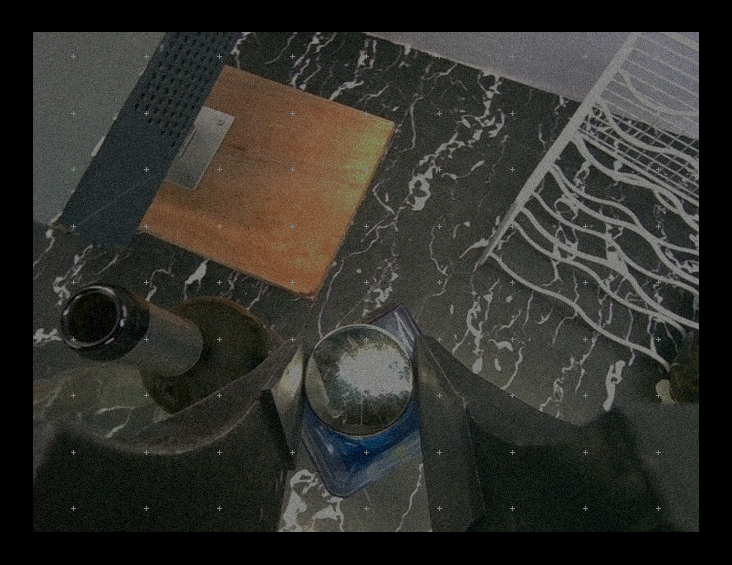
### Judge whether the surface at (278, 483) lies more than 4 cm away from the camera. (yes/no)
yes

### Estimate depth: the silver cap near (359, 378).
Along the camera's viewing axis, the silver cap near (359, 378) is 13.1 cm out.

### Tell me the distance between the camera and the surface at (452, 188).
Measured from the camera, the surface at (452, 188) is 49.5 cm away.

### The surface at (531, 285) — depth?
From the lens, the surface at (531, 285) is about 45.5 cm away.

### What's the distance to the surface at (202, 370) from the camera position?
The depth at the surface at (202, 370) is 22.9 cm.

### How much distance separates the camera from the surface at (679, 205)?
As far as I can tell, the surface at (679, 205) is 46.8 cm from the camera.

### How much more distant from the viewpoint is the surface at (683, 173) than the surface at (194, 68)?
The depth of the surface at (683, 173) minus the depth of the surface at (194, 68) comes out to 29.0 cm.

